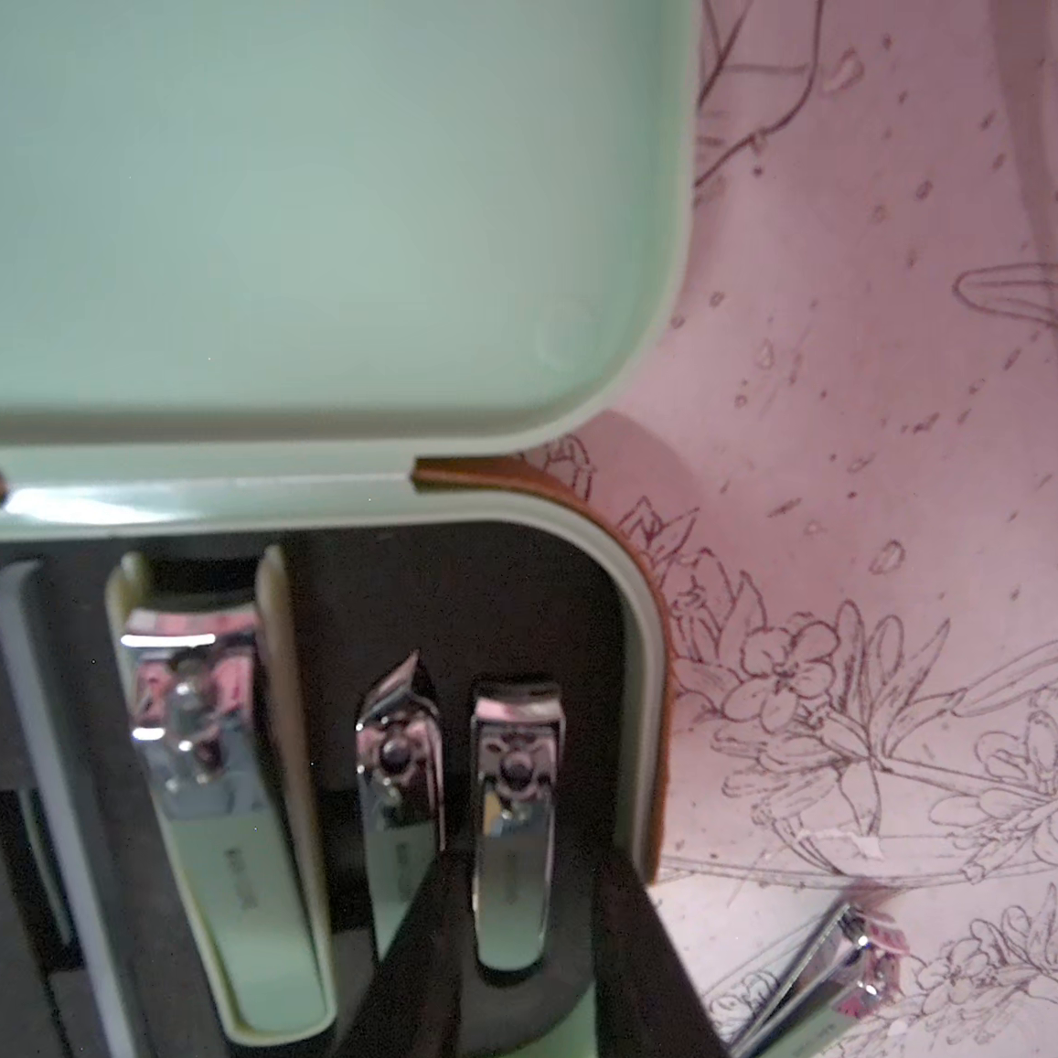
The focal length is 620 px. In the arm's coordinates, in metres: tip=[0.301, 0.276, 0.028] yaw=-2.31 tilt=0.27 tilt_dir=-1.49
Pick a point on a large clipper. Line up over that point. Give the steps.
Large clipper: pixel (227, 807)
Going straight down, the gripper lands at: (535, 885)
Offset right in the picture: about -0.041 m
Offset up in the picture: about 0.024 m
Picture right, in the arm's axes = (cos(yaw), sin(yaw)) = (cos(-2.31), sin(-2.31)) = (-0.674, -0.739)
Picture up, in the arm's axes = (-sin(yaw), cos(yaw)) = (0.739, -0.674)
Move = offset right * picture right + offset up * picture up = -0.041 * (-0.674, -0.739) + 0.024 * (0.739, -0.674) = (0.045, 0.014) m
Goal = tip + move = (0.301, 0.276) + (0.045, 0.014) = (0.346, 0.290) m
Distance to move = sqrt(0.045^2 + 0.014^2) = 0.047 m
Already lined up (within 0.02 m)? 0.047 >= 0.02, so no
